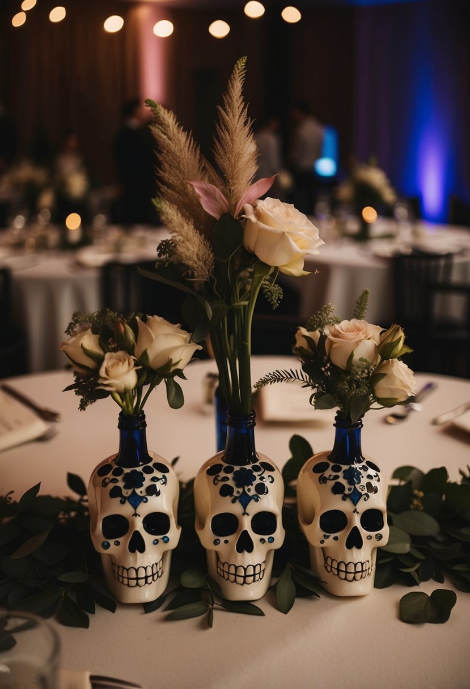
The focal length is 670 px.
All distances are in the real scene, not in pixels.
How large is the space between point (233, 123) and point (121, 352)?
31 centimetres

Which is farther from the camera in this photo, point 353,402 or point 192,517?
point 192,517

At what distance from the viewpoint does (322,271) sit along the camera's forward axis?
3.93 meters

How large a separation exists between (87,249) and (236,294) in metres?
3.42

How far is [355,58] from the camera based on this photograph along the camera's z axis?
33.3ft

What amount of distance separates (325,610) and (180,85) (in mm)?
11211

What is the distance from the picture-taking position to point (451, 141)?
8844 millimetres

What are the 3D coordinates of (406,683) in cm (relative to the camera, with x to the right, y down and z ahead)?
(20, 40, 78)

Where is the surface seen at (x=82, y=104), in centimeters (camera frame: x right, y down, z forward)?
(-243, -382, 1068)

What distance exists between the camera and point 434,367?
3.77m

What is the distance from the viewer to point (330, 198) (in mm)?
8422

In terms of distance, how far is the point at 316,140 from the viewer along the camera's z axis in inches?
370

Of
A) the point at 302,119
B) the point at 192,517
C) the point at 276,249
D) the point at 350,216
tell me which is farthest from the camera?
the point at 302,119

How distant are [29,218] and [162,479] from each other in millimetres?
4602

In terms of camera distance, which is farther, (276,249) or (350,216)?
(350,216)

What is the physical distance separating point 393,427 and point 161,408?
21.1 inches

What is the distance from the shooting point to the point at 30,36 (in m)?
10.2

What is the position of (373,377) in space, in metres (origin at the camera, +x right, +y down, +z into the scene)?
(0.18, 0.04, 0.87)

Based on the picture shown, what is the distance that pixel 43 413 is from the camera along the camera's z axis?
5.04 ft

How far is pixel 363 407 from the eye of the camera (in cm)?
87

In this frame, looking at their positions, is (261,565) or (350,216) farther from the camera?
(350,216)

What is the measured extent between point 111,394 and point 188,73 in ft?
36.6

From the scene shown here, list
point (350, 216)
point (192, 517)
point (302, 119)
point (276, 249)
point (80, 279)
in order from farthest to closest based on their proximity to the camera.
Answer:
1. point (302, 119)
2. point (350, 216)
3. point (80, 279)
4. point (192, 517)
5. point (276, 249)
